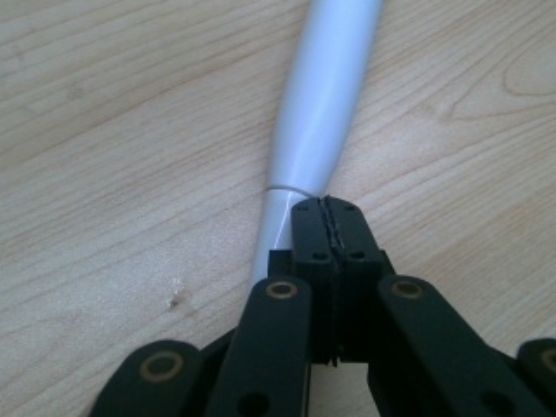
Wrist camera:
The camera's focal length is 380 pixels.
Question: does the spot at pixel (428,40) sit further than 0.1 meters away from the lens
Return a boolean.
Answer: true

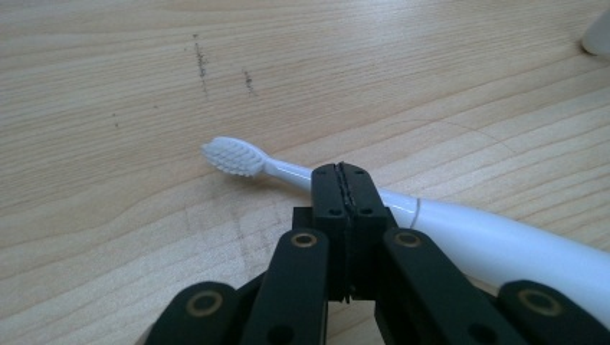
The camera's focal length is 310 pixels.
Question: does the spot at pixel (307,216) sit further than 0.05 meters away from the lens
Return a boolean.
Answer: true

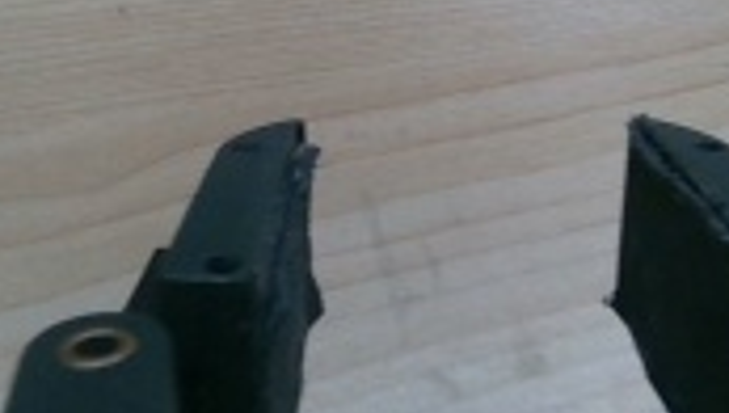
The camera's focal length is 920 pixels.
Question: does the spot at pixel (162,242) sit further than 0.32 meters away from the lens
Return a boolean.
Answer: false

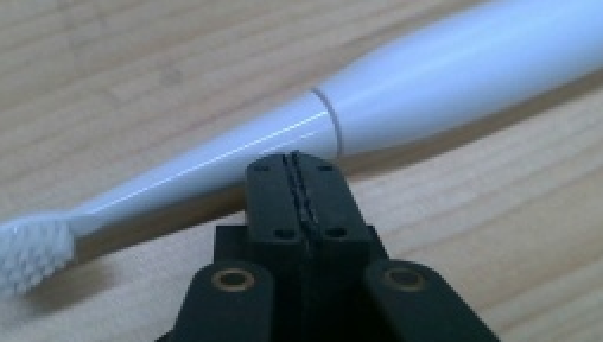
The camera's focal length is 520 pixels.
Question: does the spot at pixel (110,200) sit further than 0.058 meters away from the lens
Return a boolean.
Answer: true

